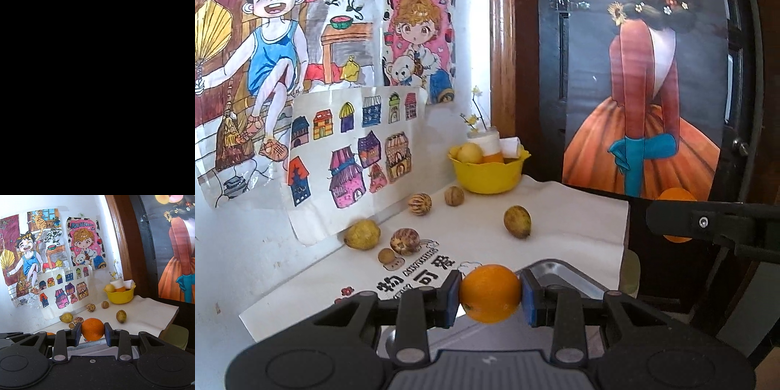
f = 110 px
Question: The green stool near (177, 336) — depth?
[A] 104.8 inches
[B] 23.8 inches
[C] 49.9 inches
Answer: B

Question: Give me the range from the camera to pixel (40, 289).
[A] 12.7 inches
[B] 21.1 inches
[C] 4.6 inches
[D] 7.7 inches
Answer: B

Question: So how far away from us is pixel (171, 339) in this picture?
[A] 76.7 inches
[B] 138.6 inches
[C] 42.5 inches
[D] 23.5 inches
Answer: D

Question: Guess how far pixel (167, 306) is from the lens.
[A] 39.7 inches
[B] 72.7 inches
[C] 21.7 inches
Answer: C

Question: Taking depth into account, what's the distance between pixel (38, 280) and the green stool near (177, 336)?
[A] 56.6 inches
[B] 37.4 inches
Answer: B

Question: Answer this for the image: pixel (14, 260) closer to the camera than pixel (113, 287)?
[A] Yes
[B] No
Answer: A

